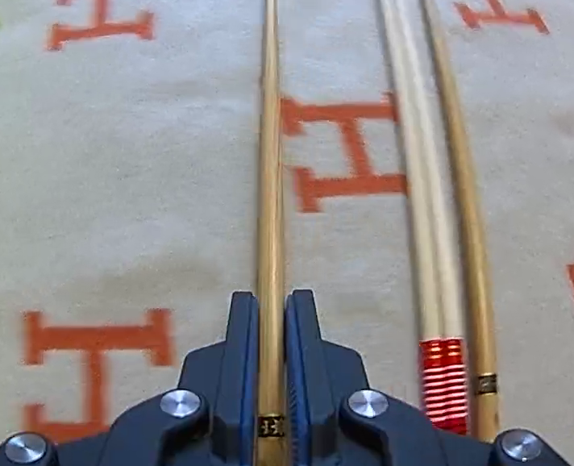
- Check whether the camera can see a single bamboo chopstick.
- yes
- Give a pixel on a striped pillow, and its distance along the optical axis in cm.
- There isn't a striped pillow in this view.
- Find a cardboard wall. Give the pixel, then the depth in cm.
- No cardboard wall in view, so I can't say.
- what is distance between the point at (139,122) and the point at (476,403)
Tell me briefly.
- Approximately 14.2 centimeters.
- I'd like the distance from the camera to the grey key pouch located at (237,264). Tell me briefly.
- I don't see a grey key pouch.
